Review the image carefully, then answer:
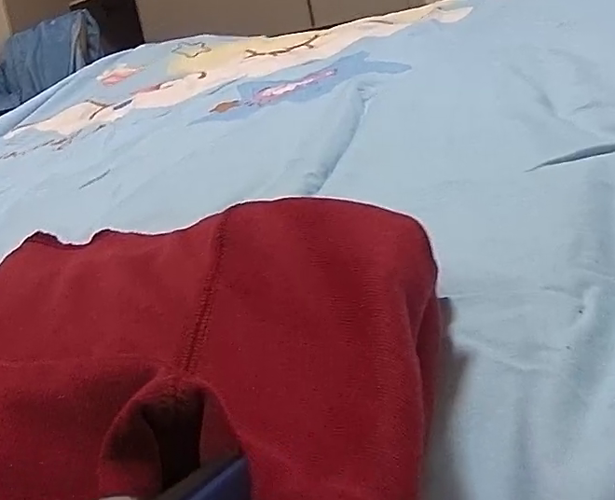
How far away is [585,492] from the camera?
0.174 m

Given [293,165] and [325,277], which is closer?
[325,277]

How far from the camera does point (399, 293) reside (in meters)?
0.205

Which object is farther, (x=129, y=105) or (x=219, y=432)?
(x=129, y=105)

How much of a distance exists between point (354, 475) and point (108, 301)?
0.170 m

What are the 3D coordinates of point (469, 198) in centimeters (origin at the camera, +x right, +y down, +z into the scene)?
(9.0, -3.0, 38.2)

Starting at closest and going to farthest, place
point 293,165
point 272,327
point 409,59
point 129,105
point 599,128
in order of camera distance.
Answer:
1. point 272,327
2. point 599,128
3. point 293,165
4. point 409,59
5. point 129,105

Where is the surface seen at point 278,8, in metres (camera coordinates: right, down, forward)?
(-0.152, -1.033, 2.867)

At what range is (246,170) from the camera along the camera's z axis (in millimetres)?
559

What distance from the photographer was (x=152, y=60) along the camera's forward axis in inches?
66.73

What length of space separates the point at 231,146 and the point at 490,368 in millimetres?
453

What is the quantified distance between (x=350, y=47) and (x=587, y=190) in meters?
0.818

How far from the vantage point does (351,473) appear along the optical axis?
5.93 inches

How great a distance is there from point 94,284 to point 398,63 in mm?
609

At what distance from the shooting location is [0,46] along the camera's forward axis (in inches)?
109.58

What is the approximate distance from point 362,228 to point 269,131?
429 millimetres

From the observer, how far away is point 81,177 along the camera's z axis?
0.723 meters

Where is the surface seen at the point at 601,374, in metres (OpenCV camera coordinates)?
(0.098, 0.042, 0.216)

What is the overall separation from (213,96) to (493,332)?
822 mm

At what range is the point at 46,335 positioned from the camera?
0.871 ft

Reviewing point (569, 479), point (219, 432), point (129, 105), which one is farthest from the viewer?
point (129, 105)

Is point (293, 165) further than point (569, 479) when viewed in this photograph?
Yes

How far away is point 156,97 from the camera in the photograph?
47.12 inches
